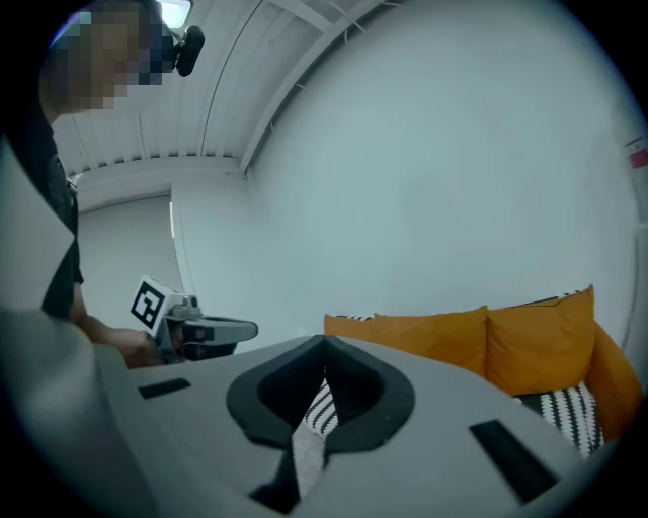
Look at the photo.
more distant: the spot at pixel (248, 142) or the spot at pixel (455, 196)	the spot at pixel (248, 142)
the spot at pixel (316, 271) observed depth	132 cm
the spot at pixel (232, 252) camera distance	162 cm
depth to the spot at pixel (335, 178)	100 cm
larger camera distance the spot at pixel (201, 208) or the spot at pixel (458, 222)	the spot at pixel (201, 208)
